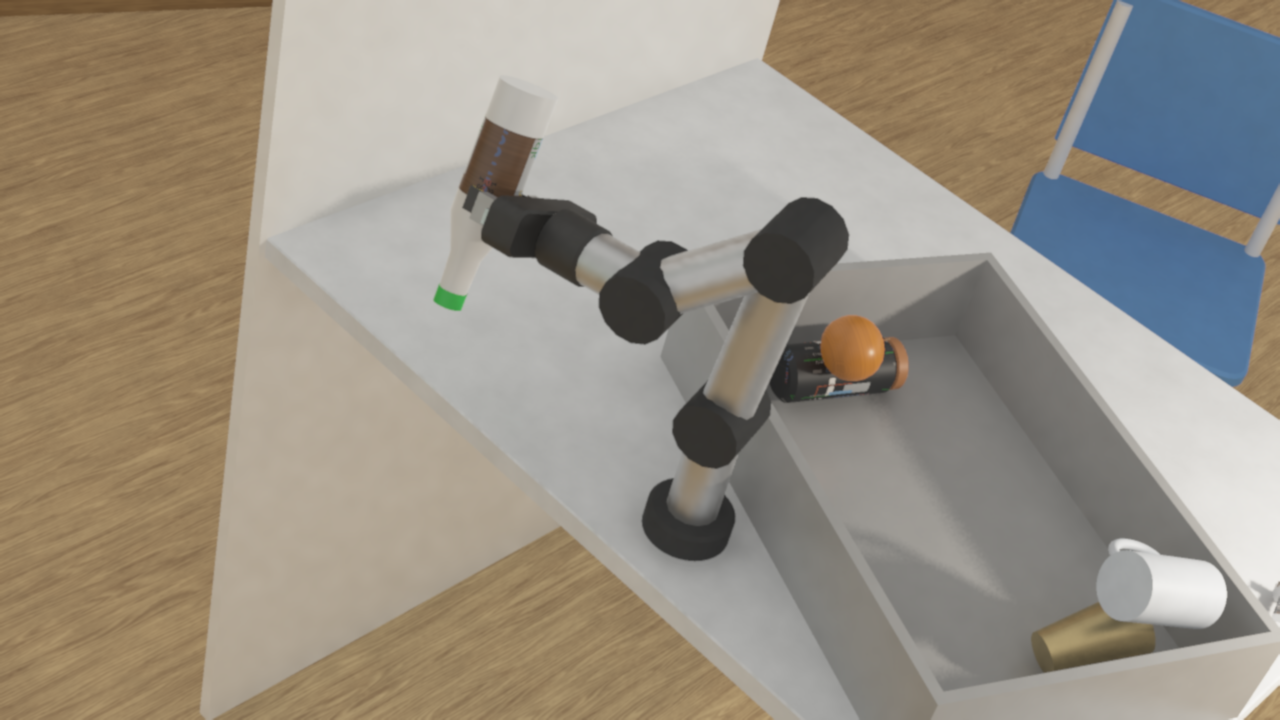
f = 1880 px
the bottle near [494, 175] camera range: 5.9 feet
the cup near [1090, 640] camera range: 6.0 feet
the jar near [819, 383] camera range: 6.8 feet
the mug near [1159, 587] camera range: 5.8 feet
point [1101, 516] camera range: 6.7 feet
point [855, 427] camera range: 6.9 feet
